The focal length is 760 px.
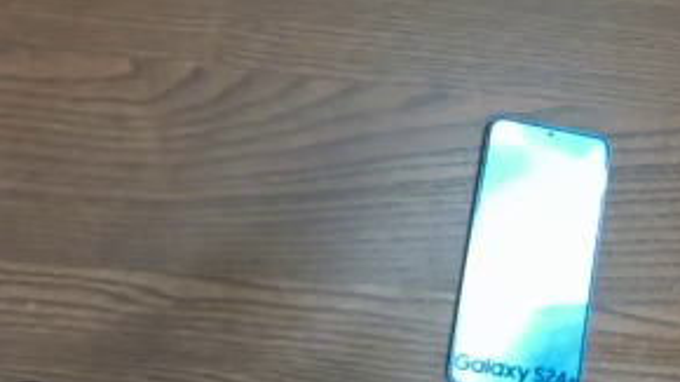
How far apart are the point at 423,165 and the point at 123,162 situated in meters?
0.172

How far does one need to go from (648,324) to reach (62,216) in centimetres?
34.3

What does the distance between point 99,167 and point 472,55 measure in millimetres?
228

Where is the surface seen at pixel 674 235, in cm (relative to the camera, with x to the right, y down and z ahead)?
(20.3, 2.7, 44.3)

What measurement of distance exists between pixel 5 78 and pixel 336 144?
19.3cm

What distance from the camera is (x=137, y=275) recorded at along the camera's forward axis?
44.4 cm

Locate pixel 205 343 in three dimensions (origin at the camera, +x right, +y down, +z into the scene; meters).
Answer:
(-0.073, 0.084, 0.438)

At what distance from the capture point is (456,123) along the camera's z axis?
0.455 meters

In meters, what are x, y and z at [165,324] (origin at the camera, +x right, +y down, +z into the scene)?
(-0.095, 0.073, 0.440)

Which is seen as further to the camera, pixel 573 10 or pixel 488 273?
pixel 573 10

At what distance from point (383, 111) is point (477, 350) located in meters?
0.149

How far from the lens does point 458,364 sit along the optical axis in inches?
16.84

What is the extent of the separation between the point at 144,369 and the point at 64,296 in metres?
0.060

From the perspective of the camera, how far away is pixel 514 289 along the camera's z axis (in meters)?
0.432

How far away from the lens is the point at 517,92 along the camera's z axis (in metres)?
0.457

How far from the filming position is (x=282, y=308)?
0.440m

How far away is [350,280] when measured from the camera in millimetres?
442

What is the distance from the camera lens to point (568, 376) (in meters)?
0.425

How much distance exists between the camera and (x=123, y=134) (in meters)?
0.456
